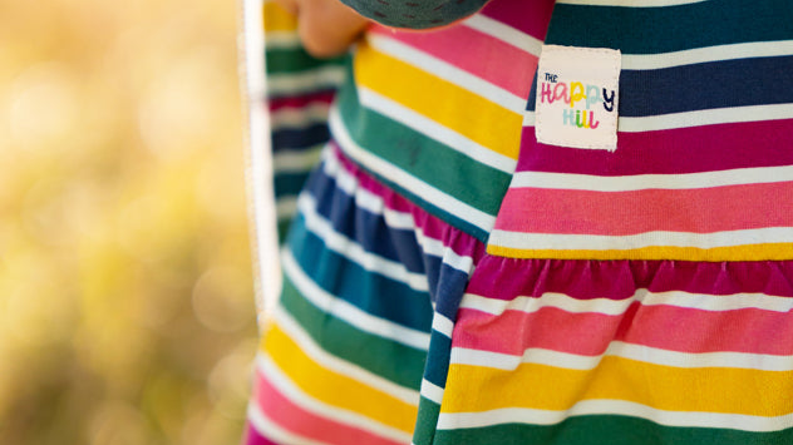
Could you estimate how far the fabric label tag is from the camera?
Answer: Roughly 467 mm.
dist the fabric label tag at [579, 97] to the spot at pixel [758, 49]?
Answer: Approximately 52 mm.
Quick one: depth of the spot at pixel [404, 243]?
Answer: The spot at pixel [404, 243] sits about 522 mm away.
